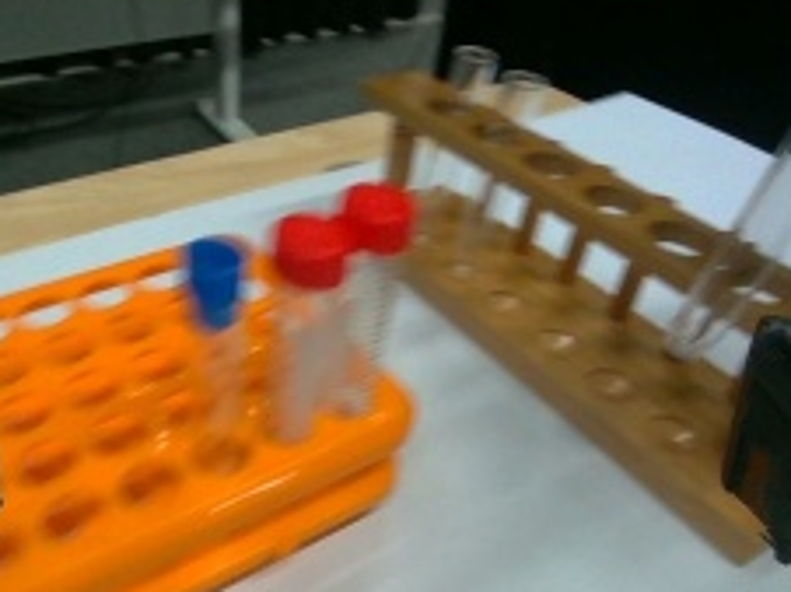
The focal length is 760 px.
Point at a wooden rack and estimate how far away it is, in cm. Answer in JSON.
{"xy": [558, 327], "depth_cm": 33.0}
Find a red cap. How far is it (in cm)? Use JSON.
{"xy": [316, 243], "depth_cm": 18.3}
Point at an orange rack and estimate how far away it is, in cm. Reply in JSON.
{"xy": [145, 513], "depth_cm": 20.5}
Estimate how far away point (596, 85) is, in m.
1.276
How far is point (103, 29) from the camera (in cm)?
167.0
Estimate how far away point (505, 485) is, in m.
0.279
